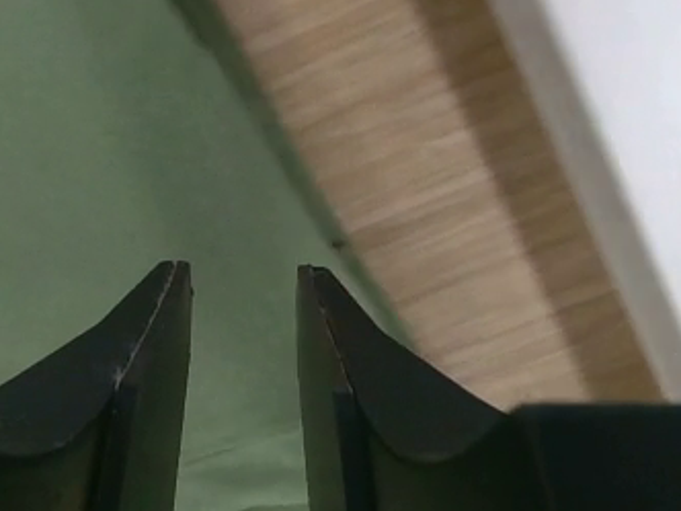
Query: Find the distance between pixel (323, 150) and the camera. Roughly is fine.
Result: Approximately 21 cm.
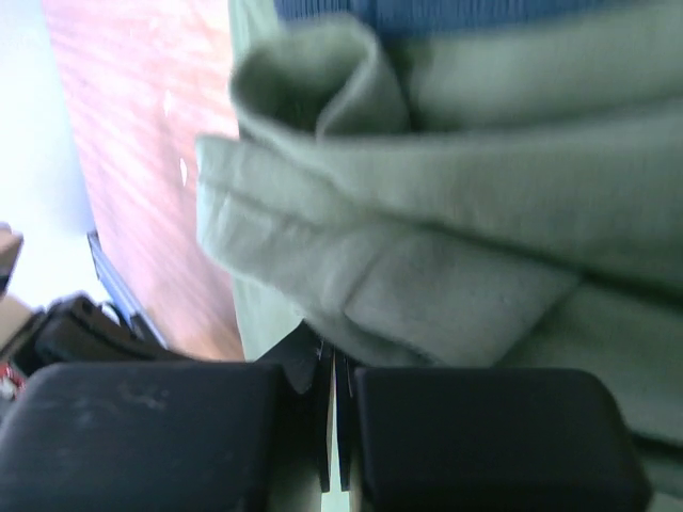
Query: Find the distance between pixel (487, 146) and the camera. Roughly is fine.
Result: Approximately 8 cm.
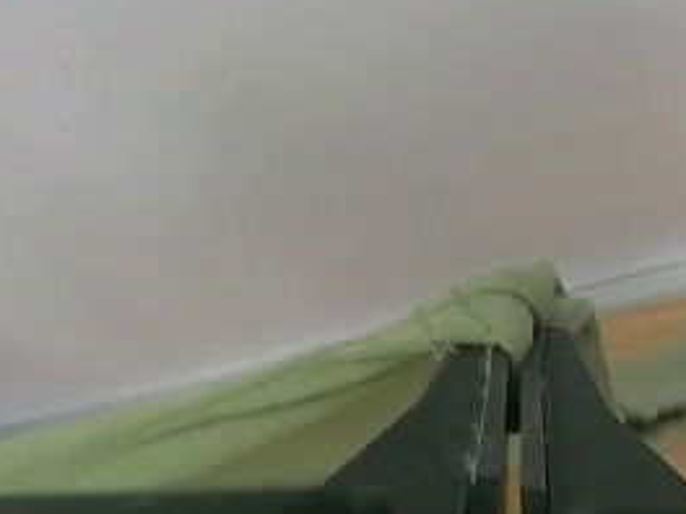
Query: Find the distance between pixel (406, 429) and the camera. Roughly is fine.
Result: Approximately 10 cm.
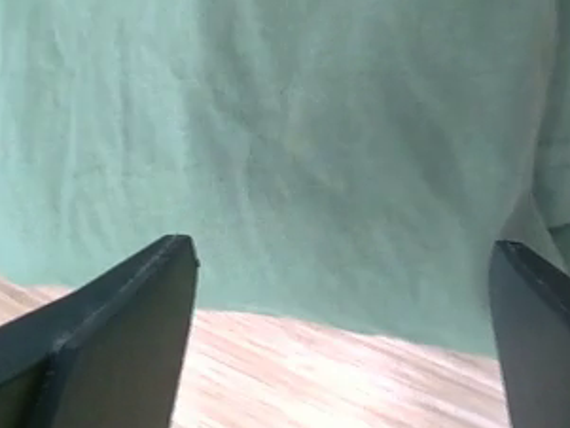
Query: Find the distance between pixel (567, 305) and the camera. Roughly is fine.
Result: Approximately 10 cm.
